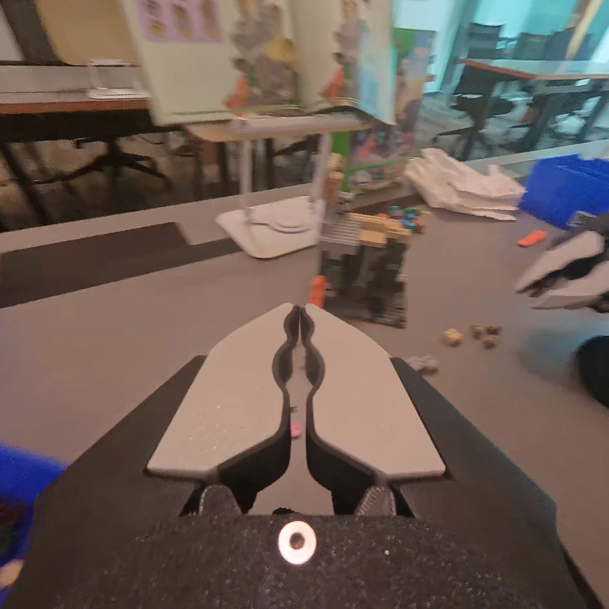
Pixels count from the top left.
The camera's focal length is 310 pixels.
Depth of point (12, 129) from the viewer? About 1.266 metres.
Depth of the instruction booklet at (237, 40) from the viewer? About 0.395 metres.
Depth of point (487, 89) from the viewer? About 2.985 metres.
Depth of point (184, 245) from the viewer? About 0.510 metres.
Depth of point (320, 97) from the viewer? About 0.441 metres.
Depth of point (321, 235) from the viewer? About 0.369 metres.
